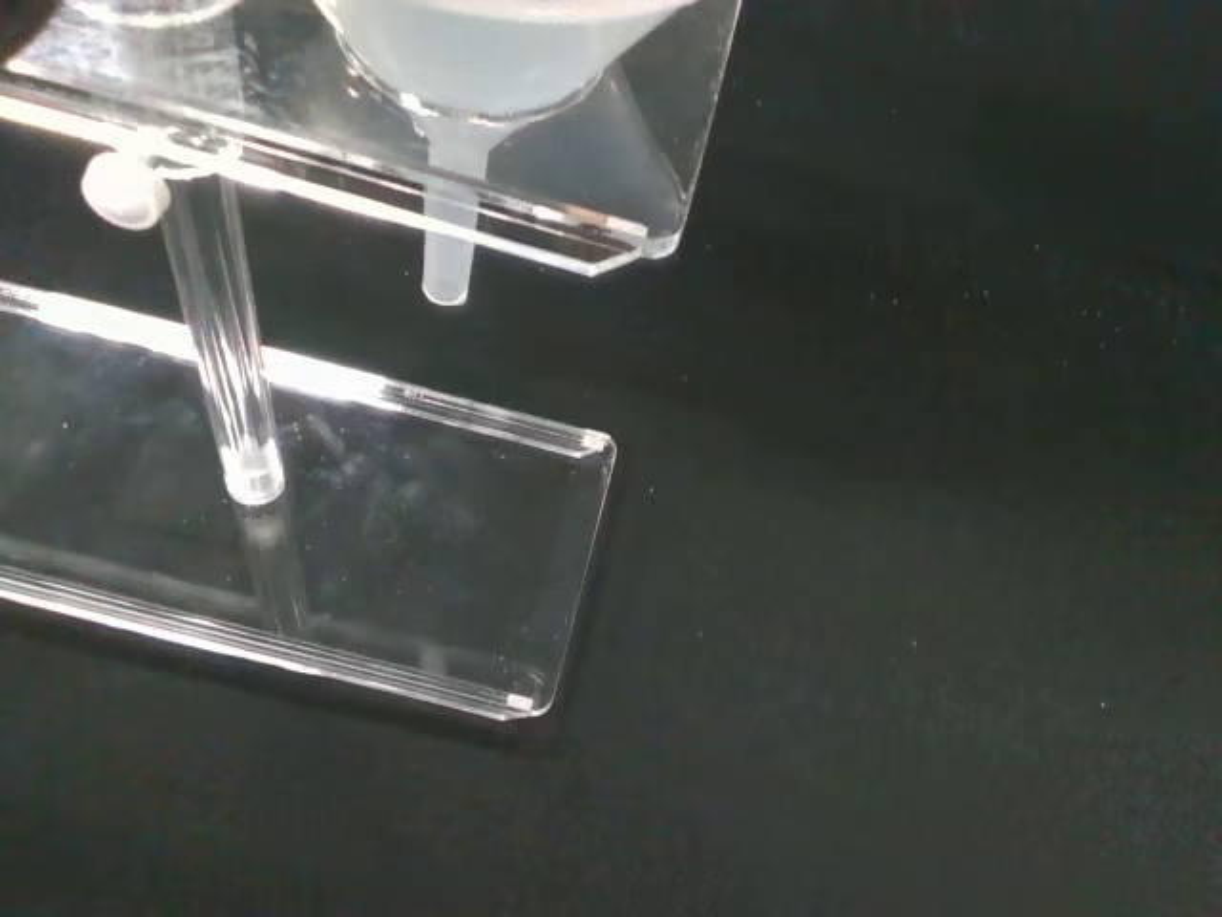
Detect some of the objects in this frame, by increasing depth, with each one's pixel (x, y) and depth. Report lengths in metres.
- white plastic funnel: [476, 69], 0.165 m
- clear acrylic stand: [197, 484], 0.340 m

